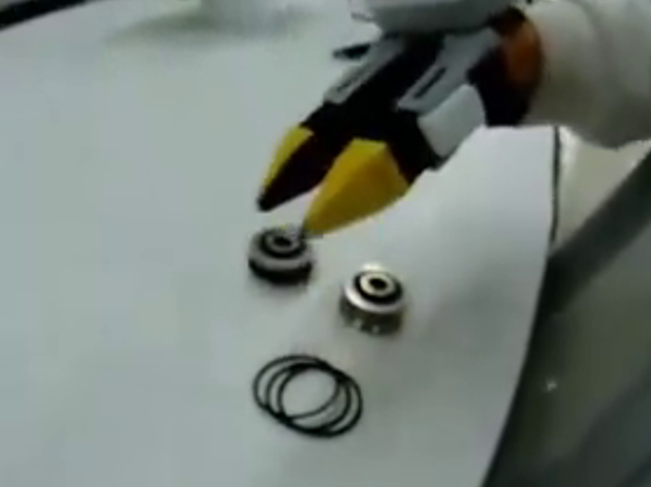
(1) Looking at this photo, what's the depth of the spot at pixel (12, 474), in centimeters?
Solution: 18.1 centimeters
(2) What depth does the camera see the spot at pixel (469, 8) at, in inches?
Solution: 8.4 inches
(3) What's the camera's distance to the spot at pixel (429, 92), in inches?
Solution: 8.5 inches
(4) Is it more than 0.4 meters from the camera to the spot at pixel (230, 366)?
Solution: no
